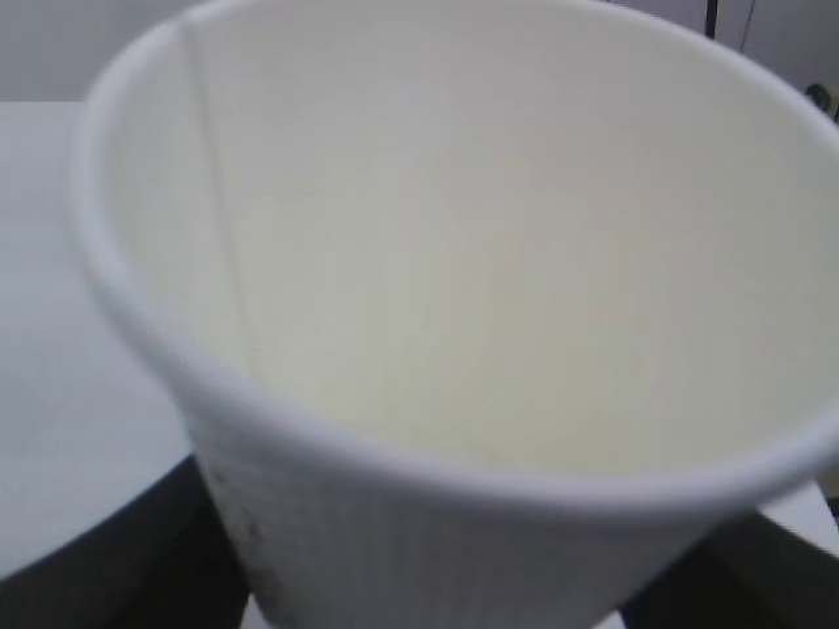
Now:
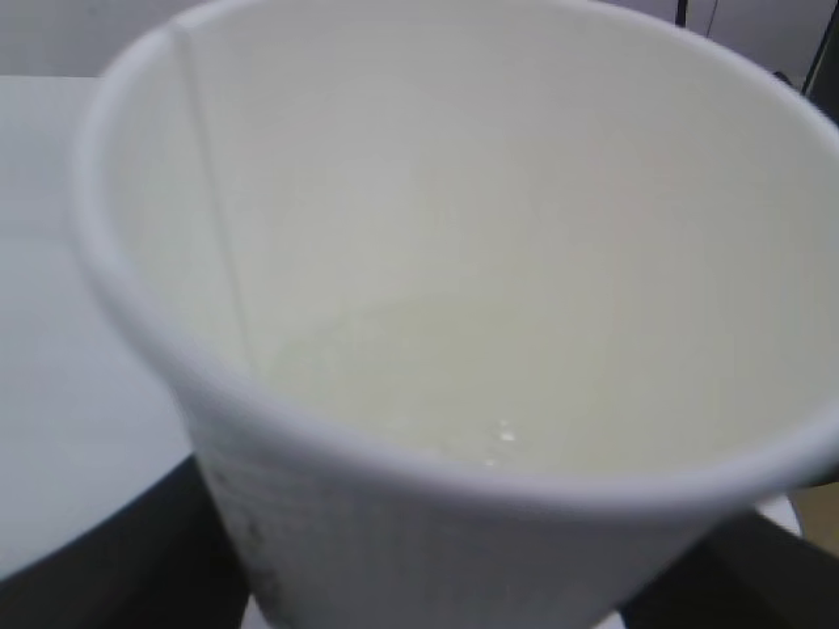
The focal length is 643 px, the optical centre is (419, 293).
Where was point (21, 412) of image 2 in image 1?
[73, 428]
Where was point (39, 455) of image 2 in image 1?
[91, 471]
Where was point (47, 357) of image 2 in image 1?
[98, 374]
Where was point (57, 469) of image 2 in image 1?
[107, 485]
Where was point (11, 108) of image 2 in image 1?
[60, 132]
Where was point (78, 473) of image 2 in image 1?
[127, 489]
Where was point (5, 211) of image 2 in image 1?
[57, 232]
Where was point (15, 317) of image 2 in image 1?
[66, 336]
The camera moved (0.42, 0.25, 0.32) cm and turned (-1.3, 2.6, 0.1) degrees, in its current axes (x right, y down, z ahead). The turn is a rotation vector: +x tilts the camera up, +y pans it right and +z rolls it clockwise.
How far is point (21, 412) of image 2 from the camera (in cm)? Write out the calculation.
In image 1: (73, 428)
Lens distortion: small
Corrected for the turn = (73, 428) rotated by (1.3, -2.6, -0.1) degrees = (36, 417)
Parallax in x = 36 − 21 = 15 px
Pixels from centre = 36 − 419 = -383 px
Depth = (focal length × move right − pixels from centre × move ahead) / parallax = (643 × 0.42 − (-383) × 0.32) / 15 = (270.06 − (-122.56)) / 15 = 392.62 / 15 = 26.2 cm
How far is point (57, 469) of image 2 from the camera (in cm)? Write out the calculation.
In image 1: (107, 485)
Lens distortion: small
Corrected for the turn = (107, 485) rotated by (1.3, -2.6, -0.1) degrees = (73, 474)
Parallax in x = 73 − 57 = 16 px
Pixels from centre = 73 − 419 = -346 px
Depth = (focal length × move right − pixels from centre × move ahead) / parallax = (643 × 0.42 − (-346) × 0.32) / 16 = (270.06 − (-110.72)) / 16 = 380.78 / 16 = 23.8 cm
